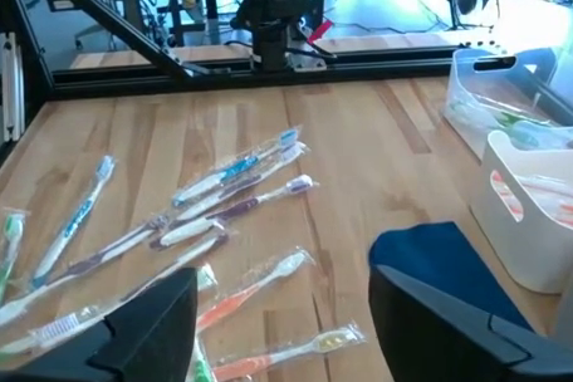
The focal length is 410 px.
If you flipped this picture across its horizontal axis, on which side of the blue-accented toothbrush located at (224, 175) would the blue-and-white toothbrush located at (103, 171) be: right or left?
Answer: Left
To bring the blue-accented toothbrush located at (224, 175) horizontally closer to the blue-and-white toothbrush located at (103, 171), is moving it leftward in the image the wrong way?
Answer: No
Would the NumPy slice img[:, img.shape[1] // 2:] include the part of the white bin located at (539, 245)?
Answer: Yes
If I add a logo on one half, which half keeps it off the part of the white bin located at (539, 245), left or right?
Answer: Left
